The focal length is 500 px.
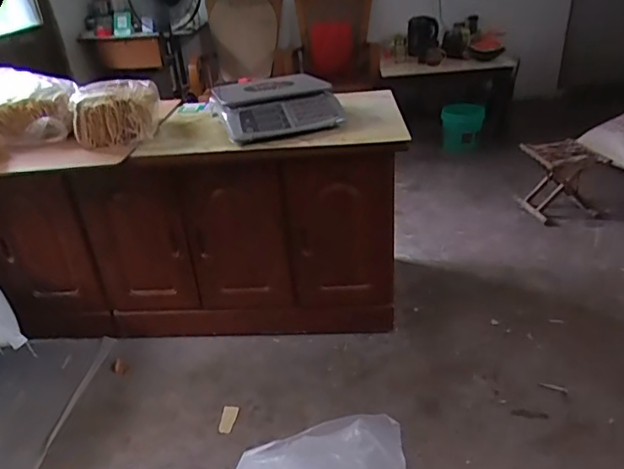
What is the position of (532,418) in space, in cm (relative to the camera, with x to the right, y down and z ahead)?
(60.7, 50.7, 136.5)

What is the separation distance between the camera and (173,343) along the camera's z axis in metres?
1.71

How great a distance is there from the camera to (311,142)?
1372mm

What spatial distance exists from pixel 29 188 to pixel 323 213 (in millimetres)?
891

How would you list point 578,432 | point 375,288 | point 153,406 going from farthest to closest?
point 375,288
point 153,406
point 578,432

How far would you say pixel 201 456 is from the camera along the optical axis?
1.33 m

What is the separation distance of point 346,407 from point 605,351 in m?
0.84

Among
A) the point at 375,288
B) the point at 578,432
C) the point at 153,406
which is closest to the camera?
the point at 578,432

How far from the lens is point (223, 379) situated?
5.123 ft

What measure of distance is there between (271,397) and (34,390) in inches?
29.48

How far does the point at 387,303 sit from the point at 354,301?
0.11m

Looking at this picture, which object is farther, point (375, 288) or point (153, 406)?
point (375, 288)

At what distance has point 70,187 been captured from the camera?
1.48 m

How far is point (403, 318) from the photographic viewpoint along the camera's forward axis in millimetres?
1777

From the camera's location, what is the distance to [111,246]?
1.58 metres

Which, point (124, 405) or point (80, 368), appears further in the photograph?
point (80, 368)

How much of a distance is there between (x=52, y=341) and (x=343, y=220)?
1072 mm

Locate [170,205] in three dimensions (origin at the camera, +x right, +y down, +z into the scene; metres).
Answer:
(-0.423, -0.087, 1.485)

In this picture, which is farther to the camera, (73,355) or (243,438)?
(73,355)

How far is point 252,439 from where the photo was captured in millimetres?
1394

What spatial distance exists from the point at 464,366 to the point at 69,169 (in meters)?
1.33

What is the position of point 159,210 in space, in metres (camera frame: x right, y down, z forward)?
(-0.460, -0.073, 1.499)

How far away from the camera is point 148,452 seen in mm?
1324
